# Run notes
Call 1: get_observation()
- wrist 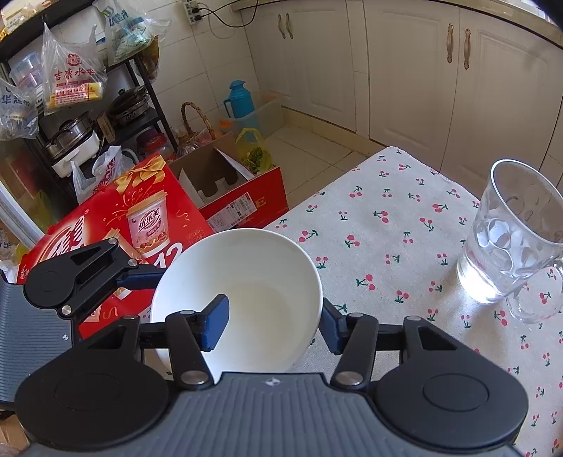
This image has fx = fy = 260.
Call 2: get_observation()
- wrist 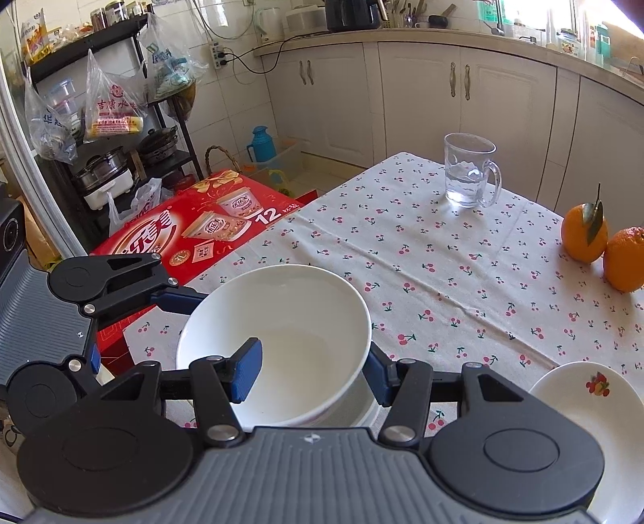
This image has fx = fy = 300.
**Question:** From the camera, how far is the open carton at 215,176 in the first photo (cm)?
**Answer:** about 87.8 centimeters

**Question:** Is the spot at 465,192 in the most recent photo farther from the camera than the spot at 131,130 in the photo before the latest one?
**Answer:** no

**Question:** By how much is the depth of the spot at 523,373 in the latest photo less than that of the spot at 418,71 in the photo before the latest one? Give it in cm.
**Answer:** 45.0 centimeters

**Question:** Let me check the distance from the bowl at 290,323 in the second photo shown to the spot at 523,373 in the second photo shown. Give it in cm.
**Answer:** about 22.6 centimeters

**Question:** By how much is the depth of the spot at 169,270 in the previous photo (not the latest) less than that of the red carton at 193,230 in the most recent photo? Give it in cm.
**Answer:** 36.5 centimeters

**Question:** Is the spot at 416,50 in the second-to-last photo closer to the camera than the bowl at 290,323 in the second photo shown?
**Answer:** no

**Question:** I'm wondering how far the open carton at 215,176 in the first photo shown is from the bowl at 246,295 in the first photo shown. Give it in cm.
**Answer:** about 77.8 centimeters

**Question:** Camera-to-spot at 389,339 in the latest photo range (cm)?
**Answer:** about 27.6 centimeters

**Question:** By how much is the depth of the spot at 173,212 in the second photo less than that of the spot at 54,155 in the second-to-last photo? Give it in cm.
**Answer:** 16.9 centimeters

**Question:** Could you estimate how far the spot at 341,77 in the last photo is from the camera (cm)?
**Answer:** about 122.0 centimeters

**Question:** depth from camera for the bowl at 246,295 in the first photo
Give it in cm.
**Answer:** about 16.8 centimeters

